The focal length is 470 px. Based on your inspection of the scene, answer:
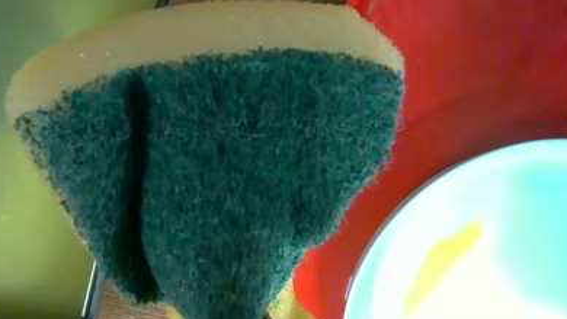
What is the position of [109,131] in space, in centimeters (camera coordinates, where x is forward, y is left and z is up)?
(6.0, 2.3, 0.4)

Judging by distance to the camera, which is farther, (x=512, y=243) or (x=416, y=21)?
(x=512, y=243)

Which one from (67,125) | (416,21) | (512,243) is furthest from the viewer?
(512,243)

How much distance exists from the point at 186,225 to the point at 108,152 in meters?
0.01

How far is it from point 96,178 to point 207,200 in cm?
1.5

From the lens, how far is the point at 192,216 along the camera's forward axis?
0.07 metres

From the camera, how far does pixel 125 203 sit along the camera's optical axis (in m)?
0.07

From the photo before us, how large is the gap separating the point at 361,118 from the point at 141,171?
32 mm

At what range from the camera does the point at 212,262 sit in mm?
70

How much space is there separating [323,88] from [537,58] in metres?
0.21

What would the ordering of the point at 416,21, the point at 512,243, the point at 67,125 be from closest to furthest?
the point at 67,125 < the point at 416,21 < the point at 512,243

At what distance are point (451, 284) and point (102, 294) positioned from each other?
179mm

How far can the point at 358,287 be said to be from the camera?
0.786 feet

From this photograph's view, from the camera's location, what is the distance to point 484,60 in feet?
0.76

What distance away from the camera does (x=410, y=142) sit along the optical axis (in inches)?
9.27

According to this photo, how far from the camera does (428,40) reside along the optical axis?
8.92 inches

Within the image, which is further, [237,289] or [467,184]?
[467,184]

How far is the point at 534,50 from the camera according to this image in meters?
0.24

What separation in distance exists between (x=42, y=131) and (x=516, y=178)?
238 millimetres

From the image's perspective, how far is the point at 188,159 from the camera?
0.06 m

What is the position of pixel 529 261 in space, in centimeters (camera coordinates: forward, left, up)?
(25.8, -12.8, -5.3)

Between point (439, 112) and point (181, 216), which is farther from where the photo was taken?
point (439, 112)

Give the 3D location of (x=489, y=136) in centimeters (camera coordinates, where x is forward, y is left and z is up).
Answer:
(24.1, -10.0, 1.1)
